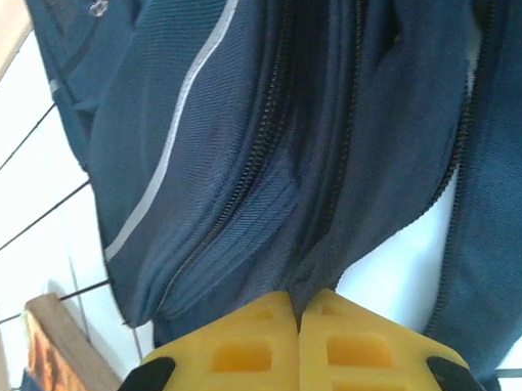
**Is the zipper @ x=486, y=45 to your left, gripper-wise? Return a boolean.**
false

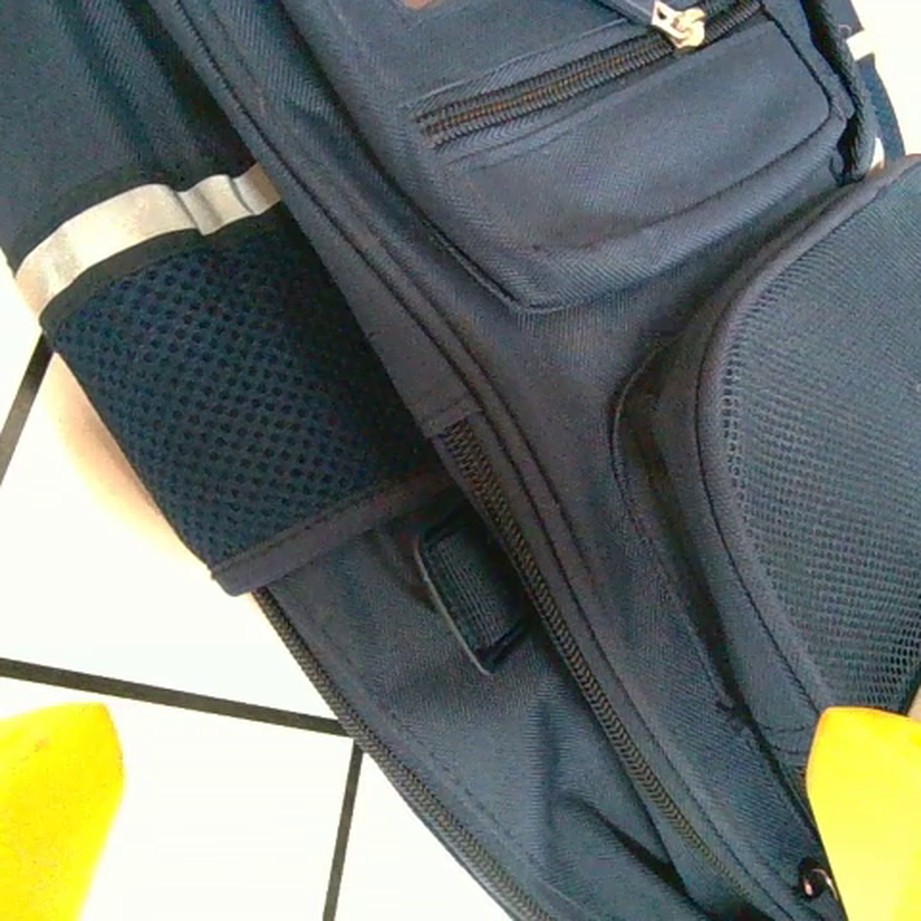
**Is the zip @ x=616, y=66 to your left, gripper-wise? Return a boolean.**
false

